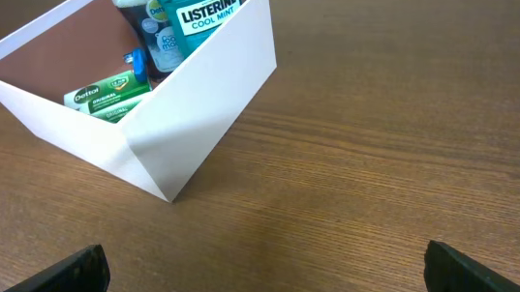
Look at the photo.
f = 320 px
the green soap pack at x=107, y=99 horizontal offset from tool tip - left 15.1cm
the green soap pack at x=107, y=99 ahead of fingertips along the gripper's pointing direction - 22.8cm
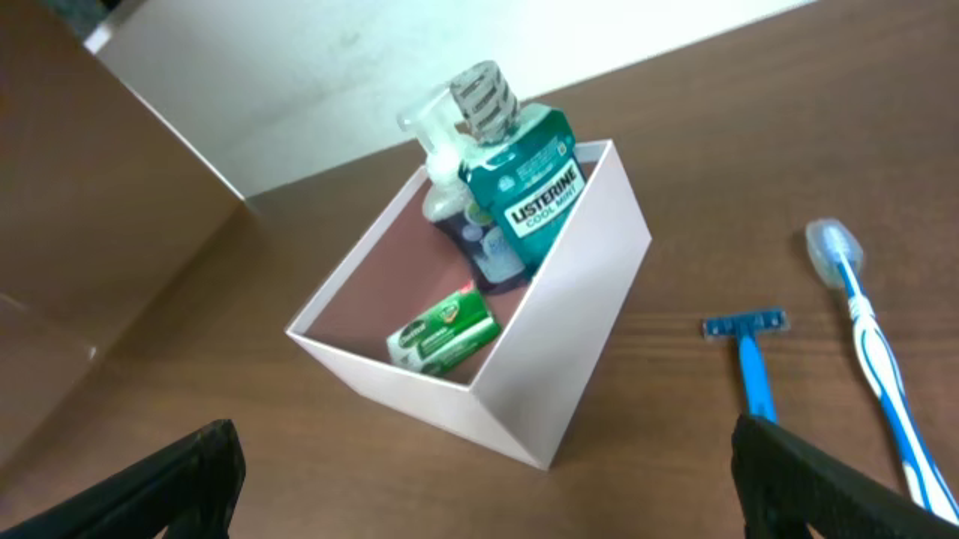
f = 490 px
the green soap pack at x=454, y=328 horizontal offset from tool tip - left 1.7cm
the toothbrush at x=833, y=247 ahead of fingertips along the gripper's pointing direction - 17.6cm
